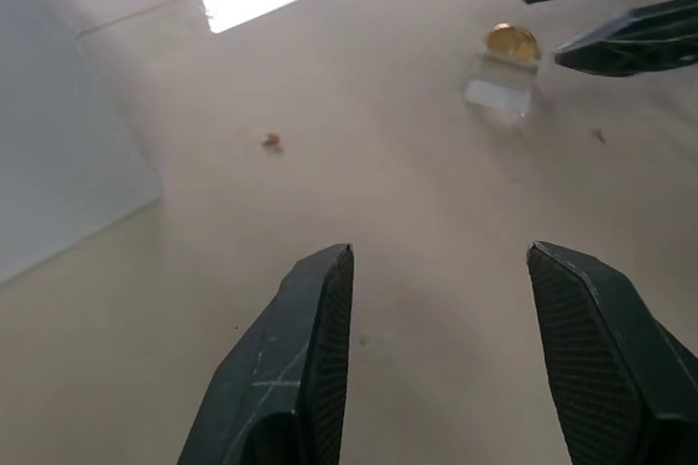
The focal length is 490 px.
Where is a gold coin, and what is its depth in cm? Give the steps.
Pixel: (510, 41)
Opposite edges: (488, 34), (538, 51)
Apparent size = √((538 − 488)² + (51 − 34)²) = 53 px
Actual size ≈ 2.7 cm
Depth = focal length × actual size / apparent size = 490 × 2.7 / 53 = 25.0 cm
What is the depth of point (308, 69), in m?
0.237
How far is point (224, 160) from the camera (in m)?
0.204
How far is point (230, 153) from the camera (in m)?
0.206
